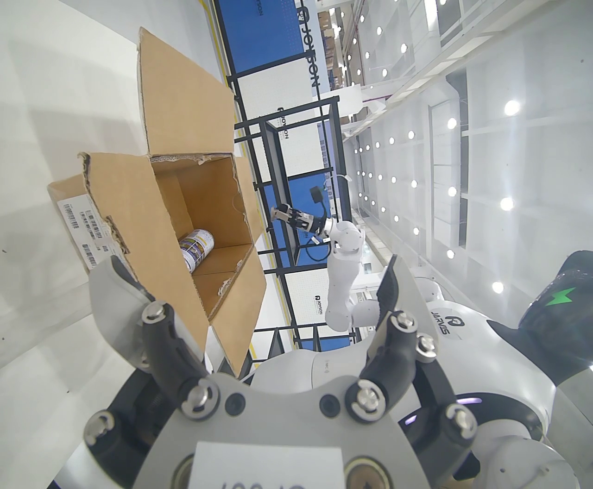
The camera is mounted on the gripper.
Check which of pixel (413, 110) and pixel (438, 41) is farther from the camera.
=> Pixel (413, 110)
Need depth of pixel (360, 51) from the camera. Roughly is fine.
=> 4.8 meters
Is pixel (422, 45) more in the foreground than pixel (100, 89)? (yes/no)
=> No
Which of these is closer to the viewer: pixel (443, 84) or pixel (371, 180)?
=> Pixel (443, 84)
